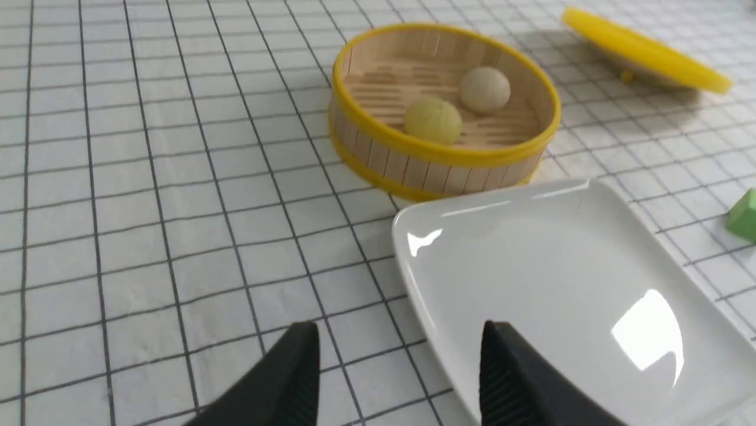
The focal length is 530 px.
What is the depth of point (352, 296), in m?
0.418
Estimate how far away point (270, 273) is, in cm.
42.1
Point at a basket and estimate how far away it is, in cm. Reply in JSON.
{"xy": [440, 155], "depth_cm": 44.8}
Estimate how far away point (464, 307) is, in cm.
41.9
